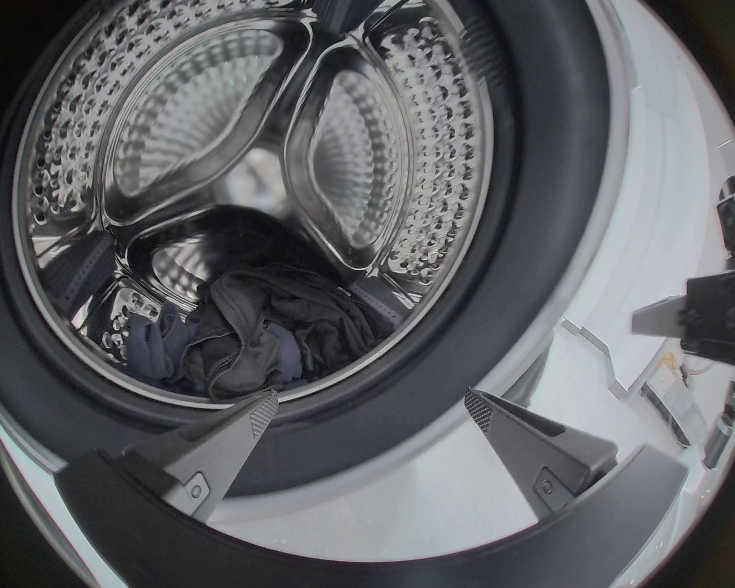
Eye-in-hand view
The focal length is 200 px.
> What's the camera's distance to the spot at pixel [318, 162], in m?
0.239m
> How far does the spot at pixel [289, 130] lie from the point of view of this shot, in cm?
19.4cm
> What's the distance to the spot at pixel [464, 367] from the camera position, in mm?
123mm
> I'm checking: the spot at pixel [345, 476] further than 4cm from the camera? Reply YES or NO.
YES
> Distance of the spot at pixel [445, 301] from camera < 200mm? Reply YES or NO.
YES
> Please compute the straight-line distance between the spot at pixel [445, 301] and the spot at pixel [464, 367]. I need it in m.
0.052m
